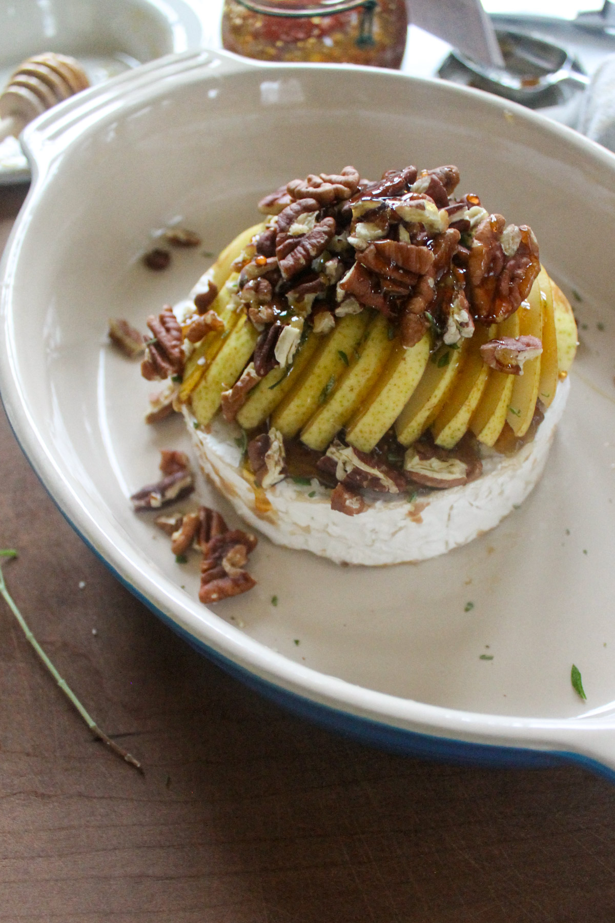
[request] What's the distance to the pecan half near (500, 268) from the camera position?
[reply] About 0.277 m.
[request] Is the metal utensil near (525, 68) or is the baked brie round near (371, 365) the farther one from the camera?
[reply] The metal utensil.
[request] Which of the pecan crumb on dish near (168, 483) and the sliced pear near (530, 366) is the camera farther from?
[reply] The pecan crumb on dish.
[request] Estimate the real-world distance between the baked brie round near (371, 365) and point (367, 790).
[reply] About 0.113 m.
[request] Depth of point (47, 167) minus depth of point (124, 644)?
[reply] About 0.062 m.
[request] Measure the straight-line distance from the metal utensil near (525, 68) to the pecan half near (500, 268).
[reply] About 0.214 m.
